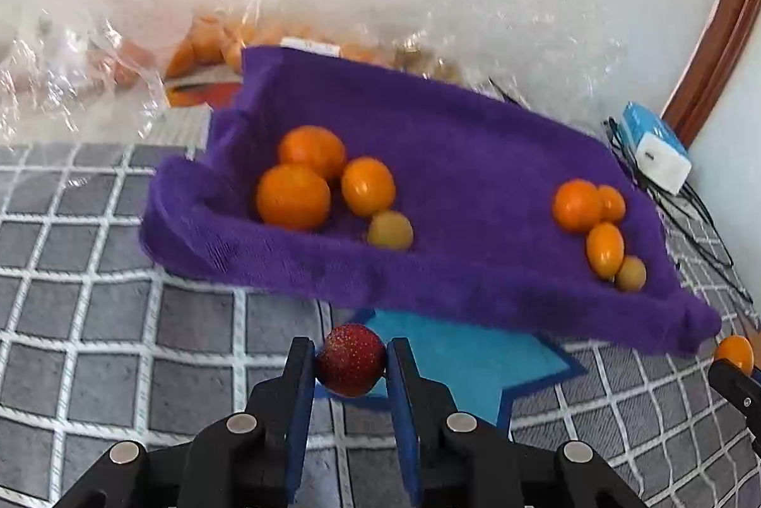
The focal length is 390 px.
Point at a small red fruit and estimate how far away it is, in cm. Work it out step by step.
Position in the image: (351, 359)
Edges: (329, 390), (374, 332)
Span in pixels = √((374 − 329)² + (390 − 332)²) = 73 px
Actual span ≈ 2.3 cm
Distance from the camera = focal length × actual span / span in pixels = 390 × 2.3 / 73 = 12.3 cm
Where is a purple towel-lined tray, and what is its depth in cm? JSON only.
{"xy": [450, 153], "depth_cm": 29.6}
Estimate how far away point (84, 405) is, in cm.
13.0
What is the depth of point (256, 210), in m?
0.200
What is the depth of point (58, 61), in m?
0.213
